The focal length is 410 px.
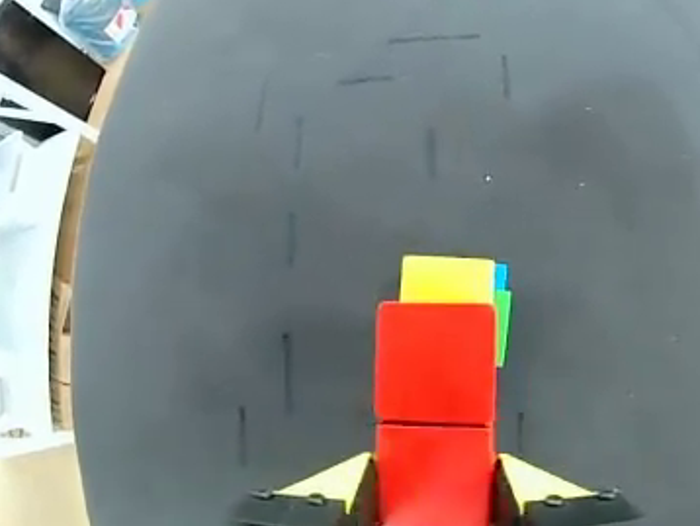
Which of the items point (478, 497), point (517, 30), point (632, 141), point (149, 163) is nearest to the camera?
point (478, 497)

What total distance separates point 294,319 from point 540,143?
6.93 inches

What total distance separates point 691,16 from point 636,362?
28.3cm

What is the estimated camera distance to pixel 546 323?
0.646 feet

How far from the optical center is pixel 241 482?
0.229 m

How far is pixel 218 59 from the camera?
0.970 feet

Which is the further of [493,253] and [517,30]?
[517,30]

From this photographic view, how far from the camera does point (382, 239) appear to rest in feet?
0.755

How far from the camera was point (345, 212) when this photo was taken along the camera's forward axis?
239 millimetres

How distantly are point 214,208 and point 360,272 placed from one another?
11.3 cm

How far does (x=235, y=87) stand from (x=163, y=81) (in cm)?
8.8

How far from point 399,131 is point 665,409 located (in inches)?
8.93

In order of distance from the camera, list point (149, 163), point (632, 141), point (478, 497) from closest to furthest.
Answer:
1. point (478, 497)
2. point (632, 141)
3. point (149, 163)

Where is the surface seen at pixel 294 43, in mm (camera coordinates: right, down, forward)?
(-48, -163, 277)

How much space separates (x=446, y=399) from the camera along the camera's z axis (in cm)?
9.2

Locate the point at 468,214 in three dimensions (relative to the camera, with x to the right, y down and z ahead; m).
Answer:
(0.064, -0.028, 0.219)

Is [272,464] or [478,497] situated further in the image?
[272,464]

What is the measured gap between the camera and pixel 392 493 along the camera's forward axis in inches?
3.98

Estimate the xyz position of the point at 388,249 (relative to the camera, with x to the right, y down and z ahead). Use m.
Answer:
(0.021, -0.008, 0.228)

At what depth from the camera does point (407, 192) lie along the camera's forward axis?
0.231 meters

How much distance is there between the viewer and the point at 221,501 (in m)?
0.231

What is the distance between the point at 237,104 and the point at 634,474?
1.156 feet

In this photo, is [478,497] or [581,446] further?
[581,446]
